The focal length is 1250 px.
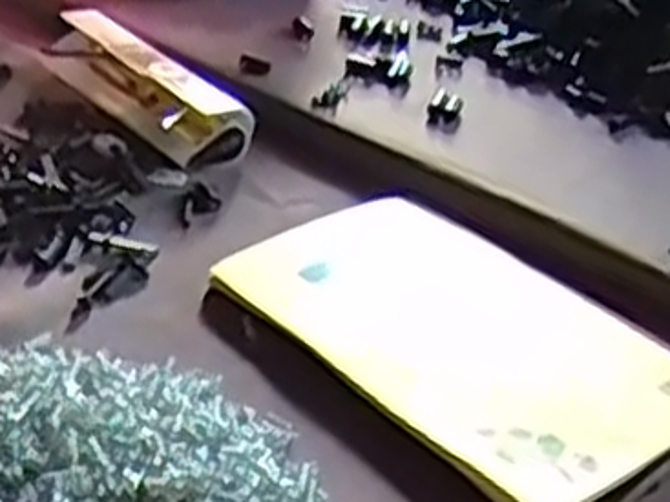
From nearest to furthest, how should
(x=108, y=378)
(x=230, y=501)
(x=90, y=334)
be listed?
1. (x=230, y=501)
2. (x=108, y=378)
3. (x=90, y=334)

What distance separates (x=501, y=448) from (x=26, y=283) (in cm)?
23.6

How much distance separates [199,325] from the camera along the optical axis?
57.3 centimetres

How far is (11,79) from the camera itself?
762mm

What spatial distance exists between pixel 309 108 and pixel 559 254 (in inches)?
7.42

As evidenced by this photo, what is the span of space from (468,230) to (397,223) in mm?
37

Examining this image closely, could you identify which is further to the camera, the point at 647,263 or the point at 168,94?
the point at 168,94

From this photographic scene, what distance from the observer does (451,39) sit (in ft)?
2.710

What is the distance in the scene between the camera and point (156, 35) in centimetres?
78.4

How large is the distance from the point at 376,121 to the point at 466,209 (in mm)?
90

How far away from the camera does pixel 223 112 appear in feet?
2.280

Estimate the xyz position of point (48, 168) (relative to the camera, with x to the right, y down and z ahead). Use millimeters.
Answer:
(-152, -44, 660)

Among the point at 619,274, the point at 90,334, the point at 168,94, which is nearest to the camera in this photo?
the point at 90,334

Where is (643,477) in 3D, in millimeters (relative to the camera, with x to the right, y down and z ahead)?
(120, 88, 493)

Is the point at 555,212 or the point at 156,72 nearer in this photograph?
the point at 555,212

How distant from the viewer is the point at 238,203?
0.667 meters

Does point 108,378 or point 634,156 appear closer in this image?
point 108,378

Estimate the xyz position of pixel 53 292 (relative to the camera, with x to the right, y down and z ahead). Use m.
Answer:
(-0.131, 0.019, 0.582)

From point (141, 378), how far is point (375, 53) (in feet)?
1.164

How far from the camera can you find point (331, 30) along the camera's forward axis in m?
0.824

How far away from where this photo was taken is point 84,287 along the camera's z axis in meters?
0.589

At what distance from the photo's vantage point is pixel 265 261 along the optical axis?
1.920 feet

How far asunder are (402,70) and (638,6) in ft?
0.525
